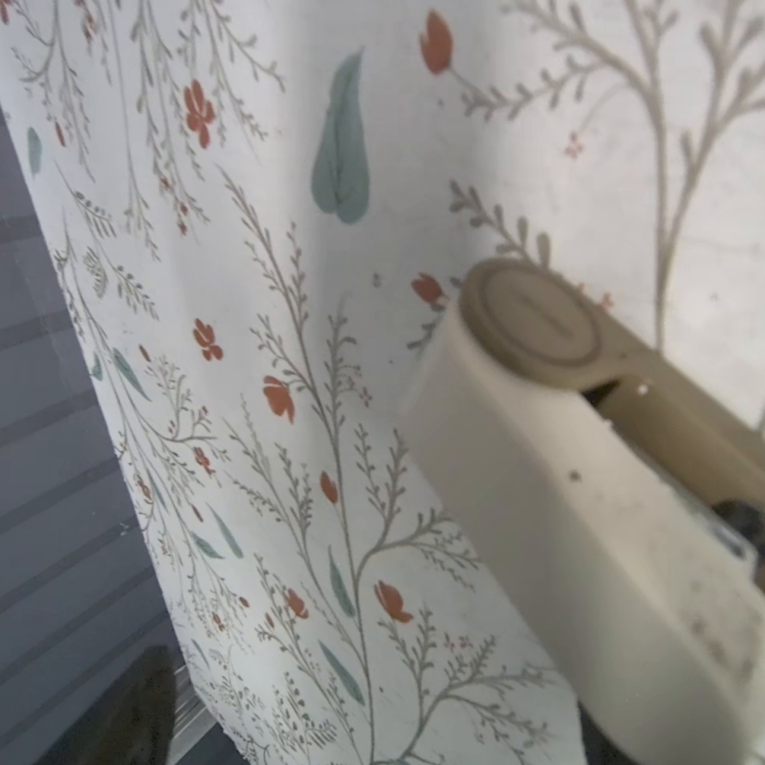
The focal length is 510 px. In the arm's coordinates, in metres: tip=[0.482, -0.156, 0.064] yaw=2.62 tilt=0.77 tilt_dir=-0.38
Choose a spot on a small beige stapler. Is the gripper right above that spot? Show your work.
Small beige stapler: pixel (593, 491)
Spot straight below the gripper: (505, 525)
Gap right in the picture ≈ 0.024 m
Gap up in the picture ≈ 0.047 m
Picture right, in the arm's axes = (cos(yaw), sin(yaw)) = (cos(2.62), sin(2.62)) = (-0.867, 0.498)
Picture up, in the arm's axes = (-sin(yaw), cos(yaw)) = (-0.498, -0.867)
Move = gap right * picture right + gap up * picture up = 0.024 * (-0.867, 0.498) + 0.047 * (-0.498, -0.867) = (-0.044, -0.029) m
Target = tip + move = (0.482, -0.156) + (-0.044, -0.029) = (0.438, -0.185) m
Length of the move = sqrt((-0.044)^2 + (-0.029)^2) = 0.053 m
Lined up (within 0.02 m)? 0.053 >= 0.02, so no
